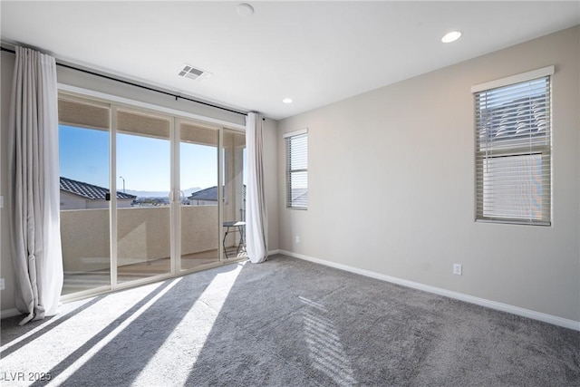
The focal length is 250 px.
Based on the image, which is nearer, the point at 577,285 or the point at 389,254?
the point at 577,285

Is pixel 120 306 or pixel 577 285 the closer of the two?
pixel 577 285

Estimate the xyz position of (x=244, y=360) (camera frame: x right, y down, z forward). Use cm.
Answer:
(-33, 121, 179)

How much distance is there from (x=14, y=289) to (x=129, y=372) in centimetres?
179

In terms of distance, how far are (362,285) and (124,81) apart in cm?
400

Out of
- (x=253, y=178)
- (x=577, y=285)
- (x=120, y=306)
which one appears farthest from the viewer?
(x=253, y=178)

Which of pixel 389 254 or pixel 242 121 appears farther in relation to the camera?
pixel 242 121

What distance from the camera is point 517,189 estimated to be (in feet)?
8.05

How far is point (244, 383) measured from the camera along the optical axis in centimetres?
156

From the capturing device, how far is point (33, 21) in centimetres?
208

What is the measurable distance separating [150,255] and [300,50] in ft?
10.6

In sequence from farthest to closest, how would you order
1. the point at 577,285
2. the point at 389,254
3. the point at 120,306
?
the point at 389,254 → the point at 120,306 → the point at 577,285

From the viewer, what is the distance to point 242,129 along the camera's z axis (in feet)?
14.4

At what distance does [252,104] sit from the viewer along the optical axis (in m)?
4.08

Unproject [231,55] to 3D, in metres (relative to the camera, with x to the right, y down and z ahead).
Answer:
(-0.62, -1.46, 2.62)

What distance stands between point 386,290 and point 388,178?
4.73 feet

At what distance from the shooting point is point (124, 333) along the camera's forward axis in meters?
2.13

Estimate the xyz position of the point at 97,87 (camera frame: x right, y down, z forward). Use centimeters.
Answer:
(-228, -126, 292)

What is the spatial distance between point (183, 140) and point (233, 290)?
2308 millimetres

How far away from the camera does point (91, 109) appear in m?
2.98

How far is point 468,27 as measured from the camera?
2.18 meters

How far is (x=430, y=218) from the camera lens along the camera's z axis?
3.00 m

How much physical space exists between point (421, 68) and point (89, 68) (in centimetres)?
386
